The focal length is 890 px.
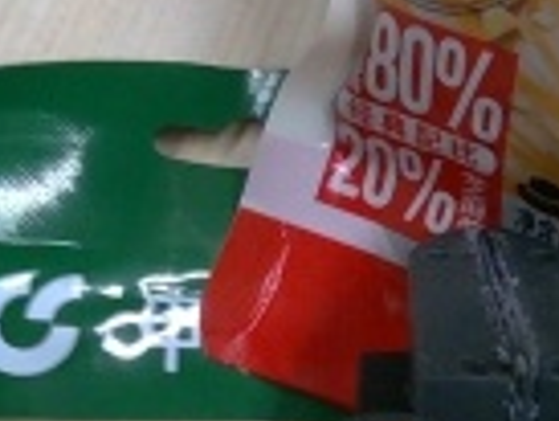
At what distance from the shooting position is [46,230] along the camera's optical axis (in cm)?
10.7

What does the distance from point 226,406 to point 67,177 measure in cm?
3.5

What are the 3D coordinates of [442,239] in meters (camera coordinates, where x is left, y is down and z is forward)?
(-0.017, 0.003, 0.092)

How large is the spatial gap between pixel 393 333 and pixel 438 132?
0.072 ft

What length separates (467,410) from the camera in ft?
0.21

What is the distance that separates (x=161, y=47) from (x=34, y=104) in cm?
2.1

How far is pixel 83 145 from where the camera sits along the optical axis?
0.374 feet

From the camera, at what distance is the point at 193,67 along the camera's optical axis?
0.12m

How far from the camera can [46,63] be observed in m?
0.12

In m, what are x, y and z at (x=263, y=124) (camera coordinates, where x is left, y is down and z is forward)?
(0.002, -0.011, 0.120)

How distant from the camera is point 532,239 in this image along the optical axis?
3.50 inches

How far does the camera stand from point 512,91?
0.09 m

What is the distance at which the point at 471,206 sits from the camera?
92 mm

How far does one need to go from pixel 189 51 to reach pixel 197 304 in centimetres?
4.2

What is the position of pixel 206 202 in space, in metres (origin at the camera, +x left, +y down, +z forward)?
(0.009, -0.001, 0.111)

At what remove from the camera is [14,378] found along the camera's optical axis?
0.10 metres
